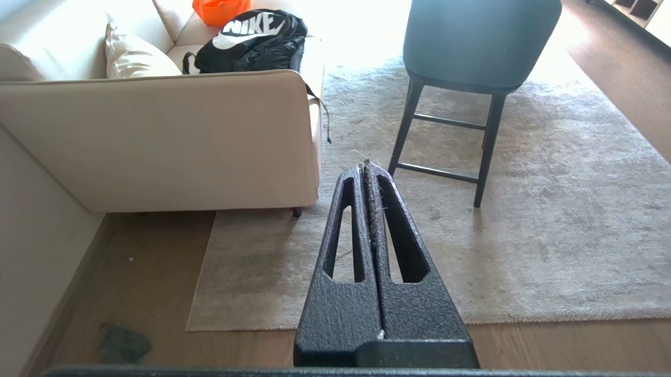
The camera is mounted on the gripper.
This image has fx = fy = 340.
camera depth of the wall near (31, 251) - 100 cm
camera-to-cloth near (122, 343) distance - 107 cm
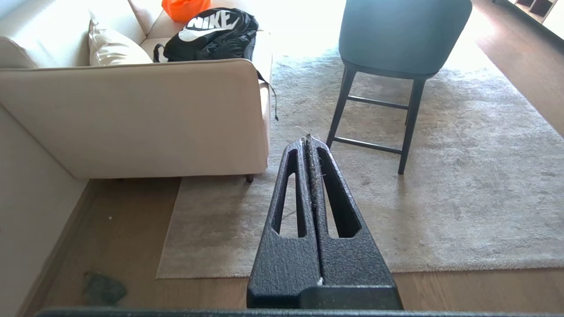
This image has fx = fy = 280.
camera depth of the floor near (123, 228) - 123 cm
camera-to-surface at (87, 28) distance - 109 cm
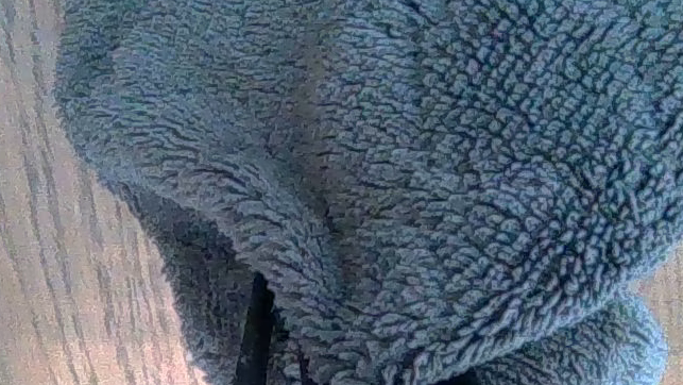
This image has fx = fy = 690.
camera depth of the surface at (245, 68) - 12 cm
camera-to-surface at (135, 239) distance - 22 cm
